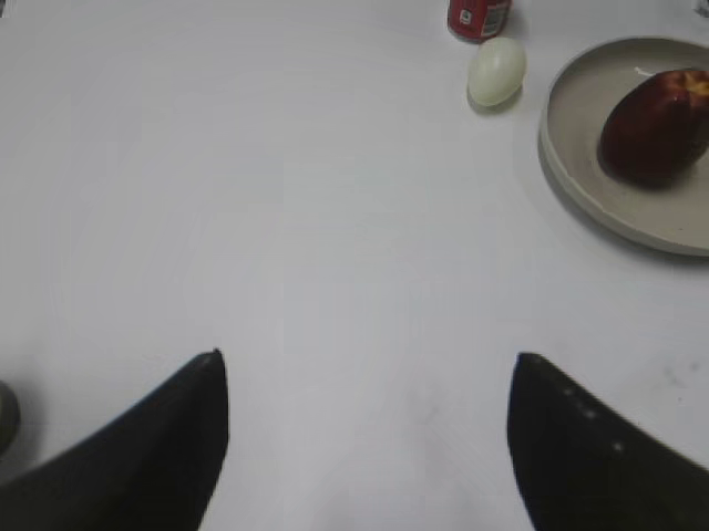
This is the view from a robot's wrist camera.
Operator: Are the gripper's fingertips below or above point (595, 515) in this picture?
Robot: above
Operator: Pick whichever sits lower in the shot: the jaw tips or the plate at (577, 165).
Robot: the jaw tips
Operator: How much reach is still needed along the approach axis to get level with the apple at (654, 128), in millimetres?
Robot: 290 millimetres
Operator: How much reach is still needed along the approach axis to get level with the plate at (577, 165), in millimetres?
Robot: 328 millimetres
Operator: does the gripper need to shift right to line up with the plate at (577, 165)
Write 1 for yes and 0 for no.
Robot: 1
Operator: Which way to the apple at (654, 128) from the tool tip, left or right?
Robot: right
